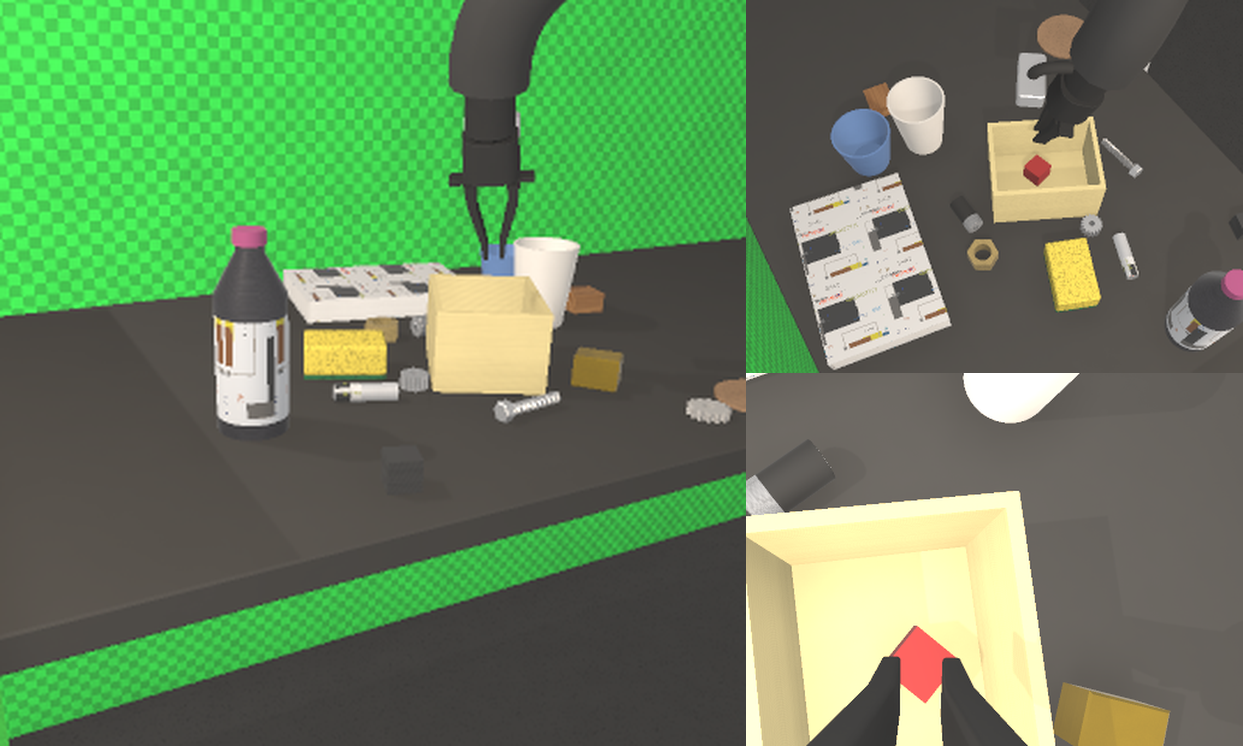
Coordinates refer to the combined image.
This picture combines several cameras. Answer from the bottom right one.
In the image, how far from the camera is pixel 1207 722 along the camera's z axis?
280 millimetres

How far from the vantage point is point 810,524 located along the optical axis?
14.9cm

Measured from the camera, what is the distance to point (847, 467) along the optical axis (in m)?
0.24

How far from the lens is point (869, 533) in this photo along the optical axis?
0.578 ft

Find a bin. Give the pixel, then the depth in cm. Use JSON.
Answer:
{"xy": [855, 614], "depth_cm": 22.7}

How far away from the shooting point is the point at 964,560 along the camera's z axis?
25.0 cm

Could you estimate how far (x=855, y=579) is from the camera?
0.23 meters

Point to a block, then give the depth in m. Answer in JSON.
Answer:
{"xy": [920, 663], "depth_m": 0.205}

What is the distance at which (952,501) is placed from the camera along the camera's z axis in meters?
0.17

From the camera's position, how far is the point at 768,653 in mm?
154

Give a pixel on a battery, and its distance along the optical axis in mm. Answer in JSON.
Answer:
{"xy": [786, 482], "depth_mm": 207}
